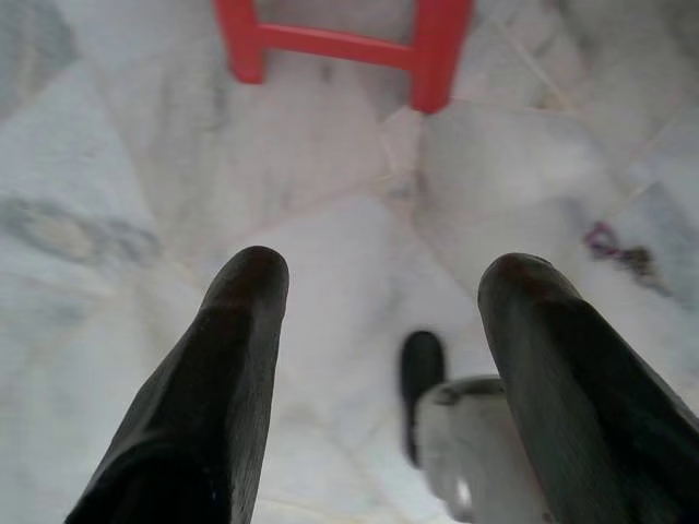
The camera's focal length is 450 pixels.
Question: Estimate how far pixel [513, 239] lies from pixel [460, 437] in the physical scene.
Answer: ~18.3 inches

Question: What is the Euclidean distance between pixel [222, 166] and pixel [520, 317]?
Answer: ~25.9 inches

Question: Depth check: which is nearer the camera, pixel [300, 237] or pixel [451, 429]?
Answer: pixel [451, 429]

